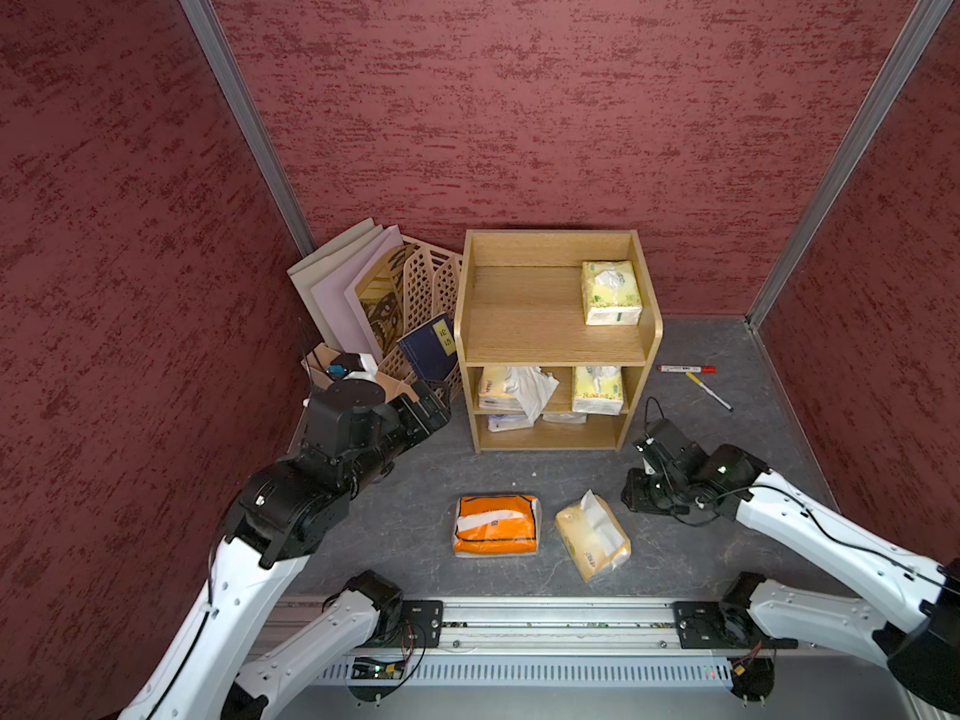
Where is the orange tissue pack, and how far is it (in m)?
(483, 526), 0.789 m
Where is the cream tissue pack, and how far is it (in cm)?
(593, 538), 79.7 cm
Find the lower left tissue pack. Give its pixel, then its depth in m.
(529, 390), 0.806 m
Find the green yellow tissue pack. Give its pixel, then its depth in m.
(612, 295), 0.748 m
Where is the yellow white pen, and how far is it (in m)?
(705, 386), 1.078 m
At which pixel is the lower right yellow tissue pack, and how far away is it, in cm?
(597, 389), 79.3 cm
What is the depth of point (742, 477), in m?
0.530
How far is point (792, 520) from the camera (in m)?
0.484
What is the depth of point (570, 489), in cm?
91.9
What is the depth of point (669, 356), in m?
1.146
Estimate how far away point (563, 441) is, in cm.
96.0
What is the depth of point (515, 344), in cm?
74.7
